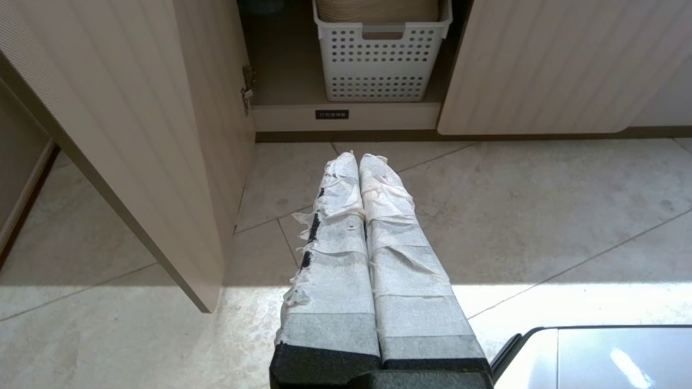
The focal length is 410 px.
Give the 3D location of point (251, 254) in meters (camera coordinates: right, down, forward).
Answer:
(-0.191, 0.120, 0.811)

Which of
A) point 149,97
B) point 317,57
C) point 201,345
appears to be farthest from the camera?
point 317,57

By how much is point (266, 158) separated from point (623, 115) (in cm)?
77.4

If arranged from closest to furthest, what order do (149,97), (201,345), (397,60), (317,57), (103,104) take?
1. (103,104)
2. (149,97)
3. (201,345)
4. (397,60)
5. (317,57)

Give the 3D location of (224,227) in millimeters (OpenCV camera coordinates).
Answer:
(-219, 59, 724)

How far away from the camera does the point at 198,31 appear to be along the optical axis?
1.855ft

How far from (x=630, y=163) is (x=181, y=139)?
37.51 inches

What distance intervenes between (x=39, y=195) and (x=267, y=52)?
624 millimetres

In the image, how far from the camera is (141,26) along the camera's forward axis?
0.425 metres

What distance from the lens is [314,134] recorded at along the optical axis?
958 millimetres

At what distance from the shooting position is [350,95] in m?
0.926

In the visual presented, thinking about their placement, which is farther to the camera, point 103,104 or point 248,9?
point 248,9

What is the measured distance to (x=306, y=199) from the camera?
34.71 inches

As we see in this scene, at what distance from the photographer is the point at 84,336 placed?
0.707 meters

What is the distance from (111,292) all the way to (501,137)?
90.4 centimetres

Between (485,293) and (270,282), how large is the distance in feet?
1.326

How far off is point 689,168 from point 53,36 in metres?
1.179

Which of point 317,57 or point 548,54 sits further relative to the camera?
point 317,57

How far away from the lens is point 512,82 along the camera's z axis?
0.811 metres

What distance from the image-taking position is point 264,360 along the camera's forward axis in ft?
2.283

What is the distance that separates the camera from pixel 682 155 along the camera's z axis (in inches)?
38.05

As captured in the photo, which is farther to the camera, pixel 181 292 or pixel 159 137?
pixel 181 292

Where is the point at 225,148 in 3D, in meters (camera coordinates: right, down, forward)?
(-0.214, -0.081, 0.711)
